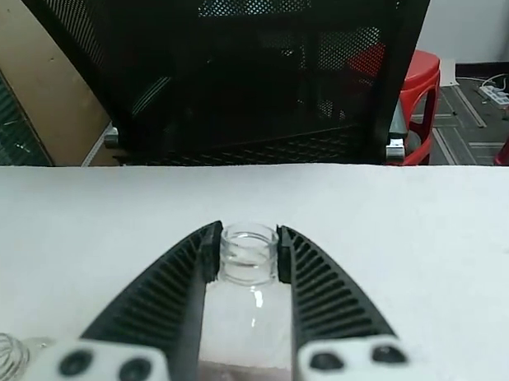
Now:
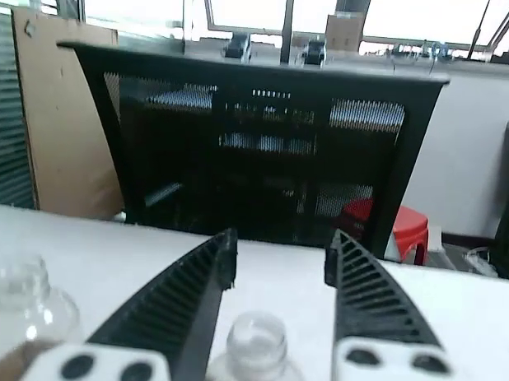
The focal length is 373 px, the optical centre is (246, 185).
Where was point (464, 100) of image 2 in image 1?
out of view
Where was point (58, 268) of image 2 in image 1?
[54, 236]
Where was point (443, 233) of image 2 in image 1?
[457, 64]
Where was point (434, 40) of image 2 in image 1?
out of view
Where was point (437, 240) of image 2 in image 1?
[451, 75]
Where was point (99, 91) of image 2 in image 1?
[38, 7]
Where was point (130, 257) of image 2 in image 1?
[122, 209]
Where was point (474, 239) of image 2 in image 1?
[491, 65]
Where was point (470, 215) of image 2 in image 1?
[487, 41]
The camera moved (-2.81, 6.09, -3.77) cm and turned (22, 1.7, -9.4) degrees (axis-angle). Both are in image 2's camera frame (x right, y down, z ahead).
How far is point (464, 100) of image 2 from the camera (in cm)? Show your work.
In image 1: out of view, so can't triangulate
Estimated depth ≈ 169.6 cm
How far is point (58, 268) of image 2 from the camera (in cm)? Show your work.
In image 1: (54, 236)
Lens distortion: small
Without the rotation = (54, 236) rotated by (-22, -1.7, 9.4) degrees = (-4, 360)
Shift in y = 360 − 268 = 92 px
Pixels from centre = 360 − 185 = 175 px
Depth = (focal length × move down − pixels from centre × move ahead) ÷ shift = (373 × 6.09 − 175 × (-3.77)) ÷ 92 = (2271.57 − (-659.75)) ÷ 92 = 2931.32 ÷ 92 = 31.9 cm
